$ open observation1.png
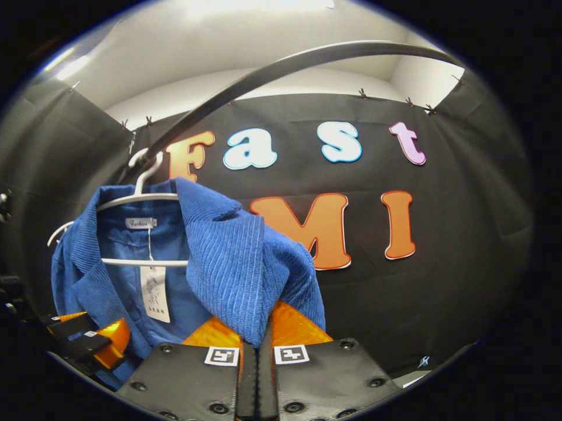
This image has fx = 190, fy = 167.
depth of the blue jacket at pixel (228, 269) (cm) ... 11.7
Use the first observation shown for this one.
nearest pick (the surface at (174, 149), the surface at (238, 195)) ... surface at (238, 195)
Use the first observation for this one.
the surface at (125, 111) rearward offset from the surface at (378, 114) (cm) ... 100.5
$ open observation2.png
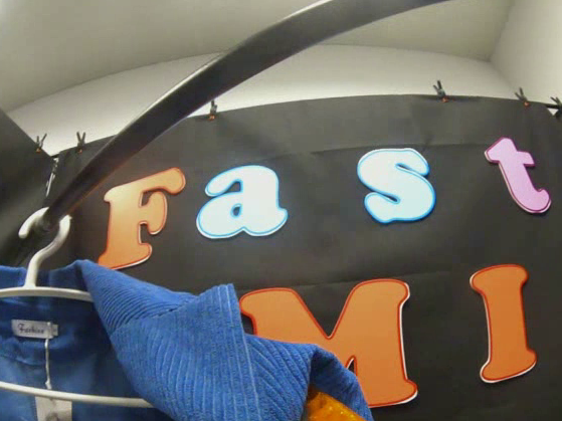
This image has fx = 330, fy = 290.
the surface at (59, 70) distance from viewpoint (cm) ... 215.7
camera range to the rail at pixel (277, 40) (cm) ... 12.9
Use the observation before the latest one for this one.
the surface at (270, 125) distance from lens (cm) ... 73.5
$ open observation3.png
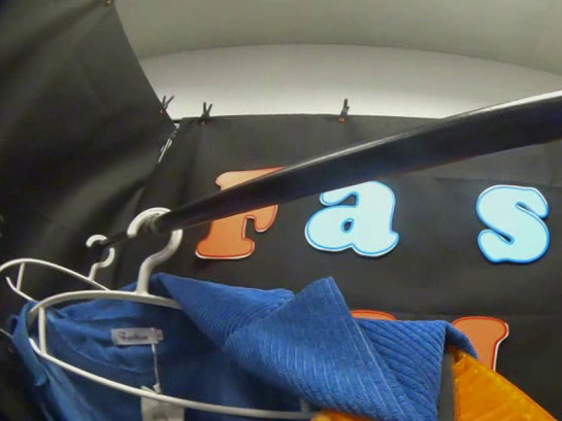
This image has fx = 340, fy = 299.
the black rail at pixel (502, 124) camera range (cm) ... 9.6
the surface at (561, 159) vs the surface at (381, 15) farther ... surface at (381, 15)
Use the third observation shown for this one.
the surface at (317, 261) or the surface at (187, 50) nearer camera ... surface at (317, 261)
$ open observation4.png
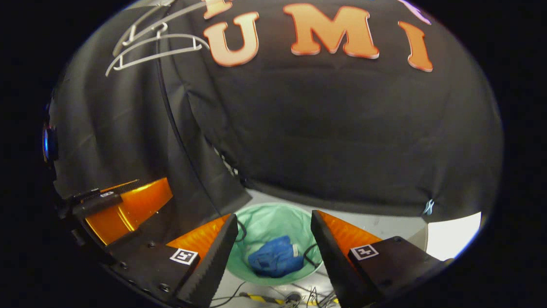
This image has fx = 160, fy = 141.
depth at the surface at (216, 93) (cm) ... 82.4
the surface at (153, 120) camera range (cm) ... 68.0
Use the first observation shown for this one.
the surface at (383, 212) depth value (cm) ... 59.7
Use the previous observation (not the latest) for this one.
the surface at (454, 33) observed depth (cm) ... 177.4
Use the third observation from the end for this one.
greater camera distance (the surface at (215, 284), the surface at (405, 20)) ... surface at (405, 20)
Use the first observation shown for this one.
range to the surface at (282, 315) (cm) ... 10.3
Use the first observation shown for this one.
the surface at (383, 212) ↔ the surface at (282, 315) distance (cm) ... 61.7
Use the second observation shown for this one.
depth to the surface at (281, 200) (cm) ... 73.5
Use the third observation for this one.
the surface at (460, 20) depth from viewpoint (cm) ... 165.5
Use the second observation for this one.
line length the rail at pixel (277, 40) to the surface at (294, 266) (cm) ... 55.4
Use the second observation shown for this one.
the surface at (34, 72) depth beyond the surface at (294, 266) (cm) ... 144.1
